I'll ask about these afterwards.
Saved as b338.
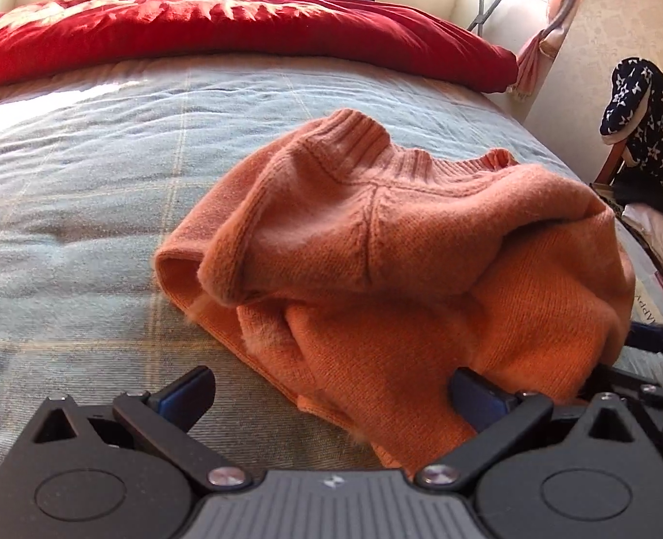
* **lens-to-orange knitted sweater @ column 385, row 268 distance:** 12 cm.
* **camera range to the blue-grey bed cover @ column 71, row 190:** 25 cm.
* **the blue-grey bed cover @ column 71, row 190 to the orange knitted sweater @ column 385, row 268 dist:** 29 cm.
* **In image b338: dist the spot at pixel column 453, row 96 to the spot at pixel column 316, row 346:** 76 cm.
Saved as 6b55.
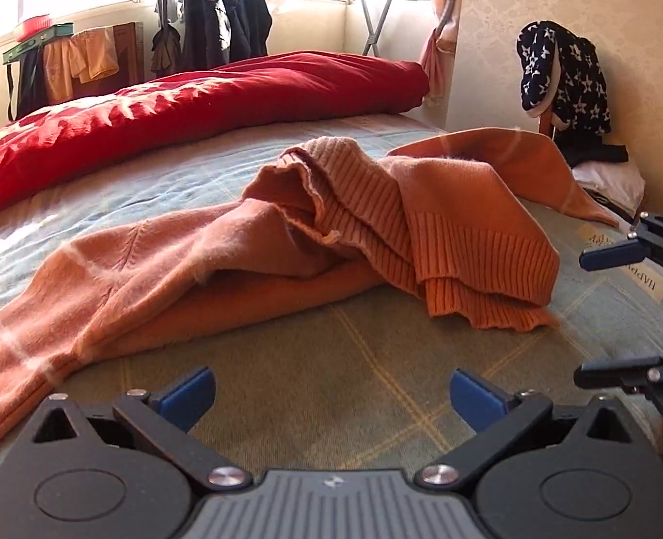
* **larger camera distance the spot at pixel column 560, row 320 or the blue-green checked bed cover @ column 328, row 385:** The spot at pixel column 560, row 320.
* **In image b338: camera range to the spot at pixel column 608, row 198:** 95 cm.
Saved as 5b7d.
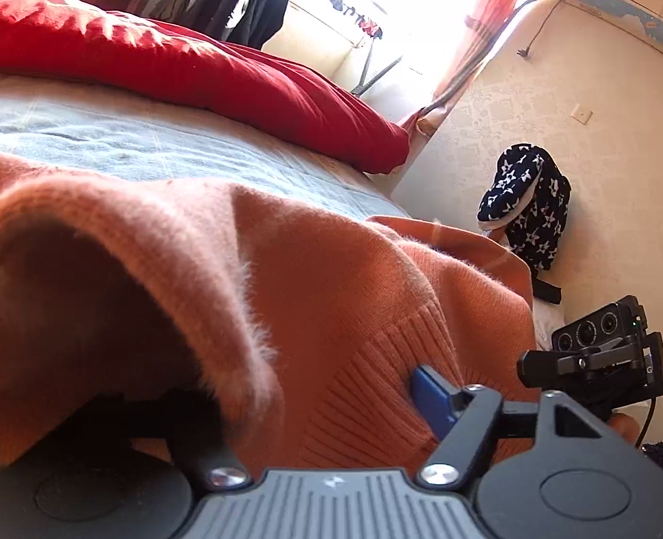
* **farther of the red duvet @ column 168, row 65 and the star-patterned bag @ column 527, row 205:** The star-patterned bag.
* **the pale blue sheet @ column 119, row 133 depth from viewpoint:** 33 cm.
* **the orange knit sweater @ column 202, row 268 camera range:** 7 cm.
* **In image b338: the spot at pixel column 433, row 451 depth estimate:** 13 cm.
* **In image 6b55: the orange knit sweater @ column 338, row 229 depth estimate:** 25 cm.
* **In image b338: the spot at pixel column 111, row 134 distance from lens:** 33 cm.
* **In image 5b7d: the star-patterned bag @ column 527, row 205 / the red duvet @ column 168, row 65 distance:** 115 cm.
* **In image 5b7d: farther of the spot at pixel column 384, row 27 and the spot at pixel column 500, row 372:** The spot at pixel column 384, row 27.
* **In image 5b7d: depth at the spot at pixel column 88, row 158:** 26 cm.
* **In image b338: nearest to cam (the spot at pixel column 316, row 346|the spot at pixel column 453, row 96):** The spot at pixel column 316, row 346.
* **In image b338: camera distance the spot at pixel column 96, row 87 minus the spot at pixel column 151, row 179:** 14 cm.
